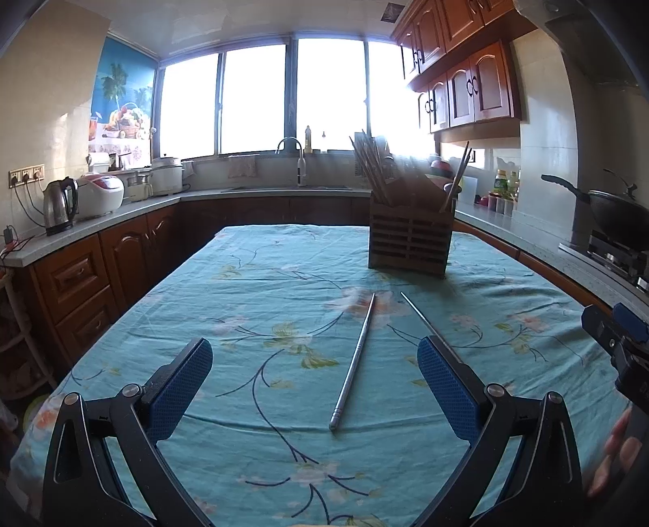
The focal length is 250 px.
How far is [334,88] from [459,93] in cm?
111.6

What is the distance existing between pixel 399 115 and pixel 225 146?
5.125 feet

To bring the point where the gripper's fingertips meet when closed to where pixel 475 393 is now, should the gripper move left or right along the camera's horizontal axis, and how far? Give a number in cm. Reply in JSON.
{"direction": "right", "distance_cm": 5.3}

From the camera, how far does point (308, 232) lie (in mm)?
656

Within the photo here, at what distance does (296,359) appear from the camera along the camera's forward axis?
22.3cm

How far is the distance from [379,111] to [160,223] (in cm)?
189.2

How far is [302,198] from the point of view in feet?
4.53

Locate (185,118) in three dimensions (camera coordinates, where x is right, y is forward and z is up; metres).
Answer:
(-1.181, 1.813, 1.368)

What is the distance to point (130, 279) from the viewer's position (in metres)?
0.95

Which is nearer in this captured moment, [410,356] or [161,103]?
[410,356]

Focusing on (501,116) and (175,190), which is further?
(175,190)

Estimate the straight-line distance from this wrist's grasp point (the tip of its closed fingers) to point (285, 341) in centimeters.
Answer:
12.8

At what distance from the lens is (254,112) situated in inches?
72.28

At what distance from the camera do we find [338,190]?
1370 mm

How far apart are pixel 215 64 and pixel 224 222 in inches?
65.52

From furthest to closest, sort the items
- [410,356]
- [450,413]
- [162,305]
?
[162,305] > [410,356] > [450,413]

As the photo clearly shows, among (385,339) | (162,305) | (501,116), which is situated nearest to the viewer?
(385,339)

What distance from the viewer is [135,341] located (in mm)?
221

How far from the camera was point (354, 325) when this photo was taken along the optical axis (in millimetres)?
275

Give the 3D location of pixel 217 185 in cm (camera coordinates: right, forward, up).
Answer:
(-77.2, 185.9, 65.2)

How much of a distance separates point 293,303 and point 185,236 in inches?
55.46

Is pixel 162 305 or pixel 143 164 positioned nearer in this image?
pixel 162 305

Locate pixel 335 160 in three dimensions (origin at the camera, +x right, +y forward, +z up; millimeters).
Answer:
(175, 1772, 797)

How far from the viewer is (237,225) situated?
1439 mm

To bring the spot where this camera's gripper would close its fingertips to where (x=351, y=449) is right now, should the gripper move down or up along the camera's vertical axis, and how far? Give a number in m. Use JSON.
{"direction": "down", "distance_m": 0.088}

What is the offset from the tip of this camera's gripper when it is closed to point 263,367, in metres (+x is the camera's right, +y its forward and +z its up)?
(-0.044, 0.080, -0.057)

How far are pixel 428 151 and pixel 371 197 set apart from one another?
1968mm
